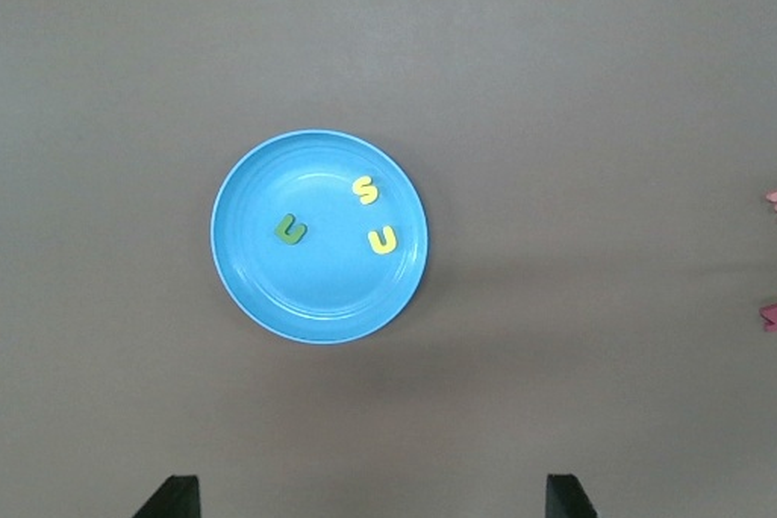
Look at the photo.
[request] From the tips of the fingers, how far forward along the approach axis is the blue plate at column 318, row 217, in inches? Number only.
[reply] 15.4
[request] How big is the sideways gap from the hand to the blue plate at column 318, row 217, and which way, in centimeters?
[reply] left: 7.7
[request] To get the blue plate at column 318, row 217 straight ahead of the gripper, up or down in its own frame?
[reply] up
